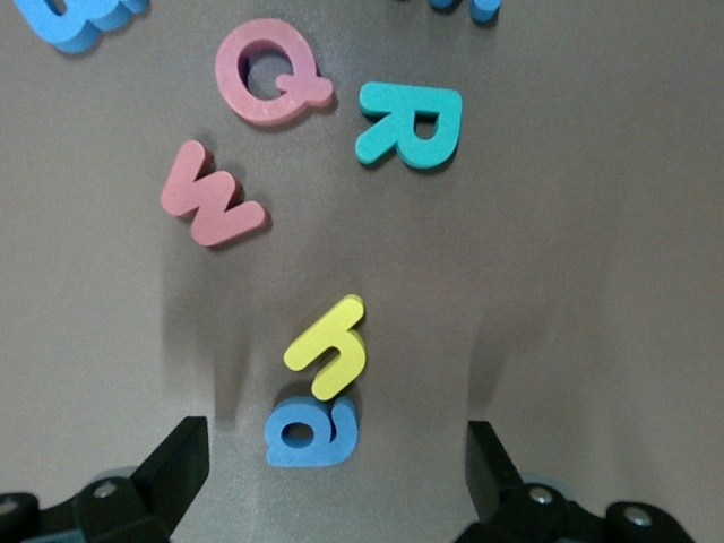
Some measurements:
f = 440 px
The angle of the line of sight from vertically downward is 6 deg.
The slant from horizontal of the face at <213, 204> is 1 deg.
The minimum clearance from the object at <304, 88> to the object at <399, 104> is 9 mm.
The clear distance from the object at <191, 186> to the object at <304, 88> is 16 mm.
